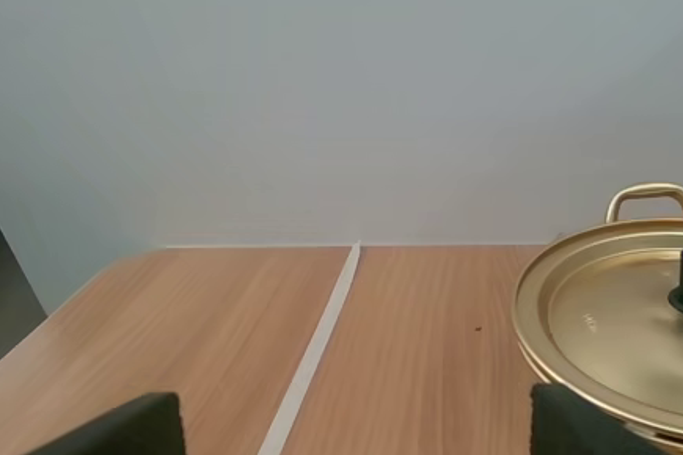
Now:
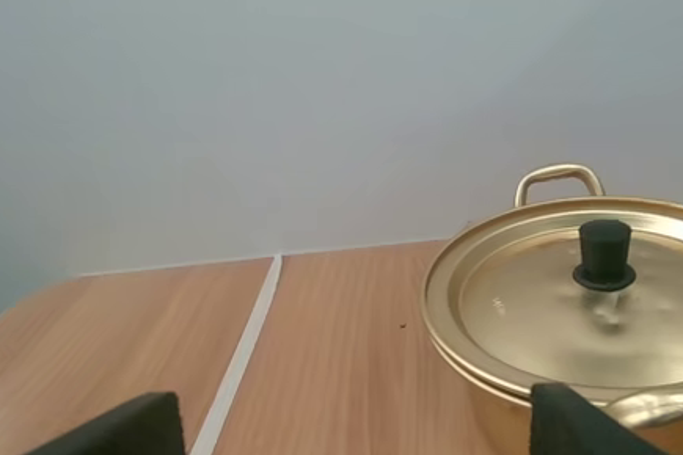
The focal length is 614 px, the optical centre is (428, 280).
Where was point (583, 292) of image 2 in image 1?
[678, 317]
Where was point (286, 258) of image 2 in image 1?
[364, 248]
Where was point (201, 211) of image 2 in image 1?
[287, 195]
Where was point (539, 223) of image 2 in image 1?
[634, 240]
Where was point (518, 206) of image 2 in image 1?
[612, 220]
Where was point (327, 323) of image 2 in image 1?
[403, 319]
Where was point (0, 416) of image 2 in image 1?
[90, 375]
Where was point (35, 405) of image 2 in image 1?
[122, 368]
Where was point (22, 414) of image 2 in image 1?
[110, 376]
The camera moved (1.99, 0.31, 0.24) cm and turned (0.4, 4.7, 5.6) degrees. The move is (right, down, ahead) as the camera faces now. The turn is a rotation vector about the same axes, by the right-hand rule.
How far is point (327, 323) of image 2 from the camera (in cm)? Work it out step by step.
In image 1: (403, 319)
Lens distortion: small
Without the rotation = (403, 319) rotated by (-0.4, -4.7, -5.6) degrees = (357, 328)
Disparity in x = 357 - 327 = 30 px
Pixels from centre = 357 - 428 = -71 px
Depth = (focal length * move right - pixels from centre * move ahead) / disparity = (614 * 1.99 - (-71) * 0.24) / 30 = (1221.86 - (-17.04)) / 30 = 1238.9 / 30 = 41.3 cm
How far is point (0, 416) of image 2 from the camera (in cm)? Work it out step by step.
In image 1: (90, 375)
Lens distortion: too large to triangulate
Depth: about 36.7 cm
